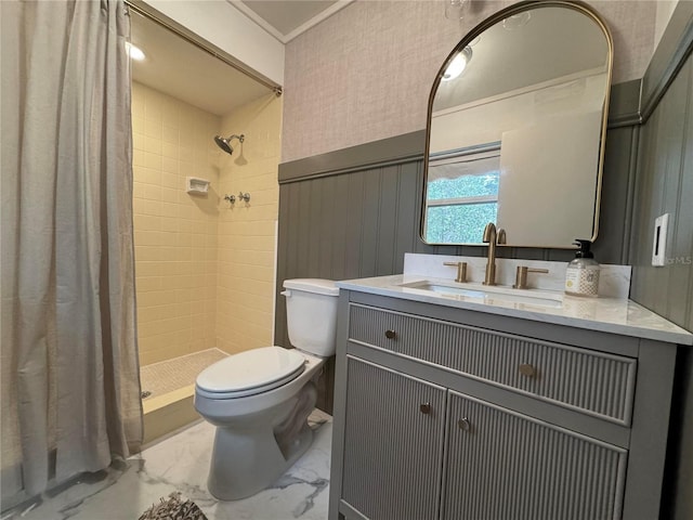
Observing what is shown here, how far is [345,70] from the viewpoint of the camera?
158 centimetres

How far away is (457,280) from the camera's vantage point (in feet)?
3.93

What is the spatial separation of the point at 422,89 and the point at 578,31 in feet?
1.84

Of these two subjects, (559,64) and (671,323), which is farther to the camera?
(559,64)

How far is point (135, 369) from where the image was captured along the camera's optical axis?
1289 mm

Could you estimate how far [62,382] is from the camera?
1.08 metres

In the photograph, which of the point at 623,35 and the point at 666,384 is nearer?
the point at 666,384

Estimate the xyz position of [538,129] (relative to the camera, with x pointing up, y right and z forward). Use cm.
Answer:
(48, 71, 107)

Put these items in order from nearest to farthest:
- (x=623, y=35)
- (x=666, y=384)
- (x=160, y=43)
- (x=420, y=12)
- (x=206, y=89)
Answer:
(x=666, y=384), (x=623, y=35), (x=420, y=12), (x=160, y=43), (x=206, y=89)

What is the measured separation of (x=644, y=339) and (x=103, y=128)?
1.81 meters

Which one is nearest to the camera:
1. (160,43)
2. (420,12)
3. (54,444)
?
(54,444)

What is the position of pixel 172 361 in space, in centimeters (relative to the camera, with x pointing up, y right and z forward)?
(-81, -140, 231)

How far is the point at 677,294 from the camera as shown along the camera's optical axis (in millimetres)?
570

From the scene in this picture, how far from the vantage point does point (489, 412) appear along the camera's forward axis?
28.2 inches

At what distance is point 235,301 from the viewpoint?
7.85 ft

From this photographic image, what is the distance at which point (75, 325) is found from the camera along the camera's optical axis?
1097mm

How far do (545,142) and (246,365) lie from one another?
1.46 metres

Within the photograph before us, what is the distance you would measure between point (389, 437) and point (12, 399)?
1.31 meters

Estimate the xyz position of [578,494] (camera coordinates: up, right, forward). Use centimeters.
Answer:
(-50, 49, 61)

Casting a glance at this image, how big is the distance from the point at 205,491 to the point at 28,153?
141cm

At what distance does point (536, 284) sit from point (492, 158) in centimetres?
52

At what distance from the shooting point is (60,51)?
3.45 ft
